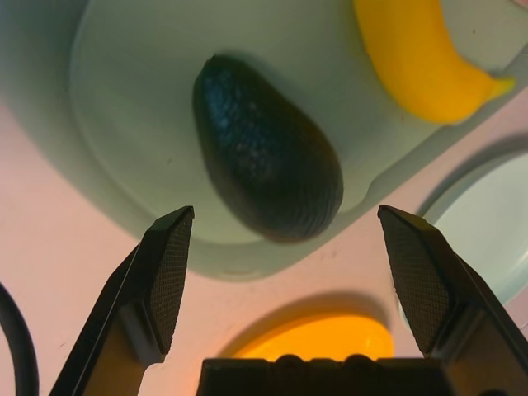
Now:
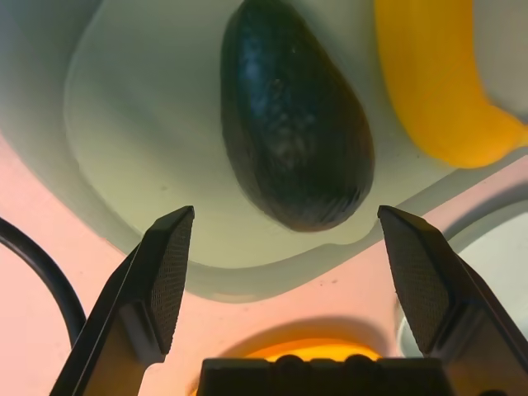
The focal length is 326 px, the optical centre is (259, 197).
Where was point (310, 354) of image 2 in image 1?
[318, 328]
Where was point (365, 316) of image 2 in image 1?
[365, 288]
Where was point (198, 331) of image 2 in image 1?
[206, 316]
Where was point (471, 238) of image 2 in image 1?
[456, 198]
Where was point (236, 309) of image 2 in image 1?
[242, 290]
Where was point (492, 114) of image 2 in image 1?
[463, 71]
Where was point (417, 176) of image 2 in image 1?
[402, 141]
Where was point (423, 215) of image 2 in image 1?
[411, 179]
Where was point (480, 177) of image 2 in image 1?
[458, 139]
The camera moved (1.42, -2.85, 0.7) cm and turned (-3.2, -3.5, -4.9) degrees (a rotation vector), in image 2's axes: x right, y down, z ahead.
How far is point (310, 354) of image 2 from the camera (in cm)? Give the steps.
Same point in image 1: (318, 328)
Lens distortion: small
Without the rotation = (318, 328) rotated by (3.2, 3.5, 4.9) degrees = (327, 314)
Parallax in y = 314 - 354 = -40 px
Pixels from centre = 314 - 197 = 117 px
Depth = (focal length * move down - pixels from centre * move ahead) / parallax = (326 * (-2.85) - 117 * 0.7) / (-40) = (-929.1 - 81.9) / (-40) = -1011 / (-40) = 25.3 cm
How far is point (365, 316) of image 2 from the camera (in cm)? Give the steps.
Same point in image 1: (365, 288)
Lens distortion: small
Without the rotation = (365, 288) rotated by (3.2, 3.5, 4.9) degrees = (378, 280)
Parallax in y = 280 - 316 = -36 px
Pixels from centre = 280 - 197 = 83 px
Depth = (focal length * move down - pixels from centre * move ahead) / parallax = (326 * (-2.85) - 83 * 0.7) / (-36) = (-929.1 - 58.1) / (-36) = -987.2 / (-36) = 27.4 cm
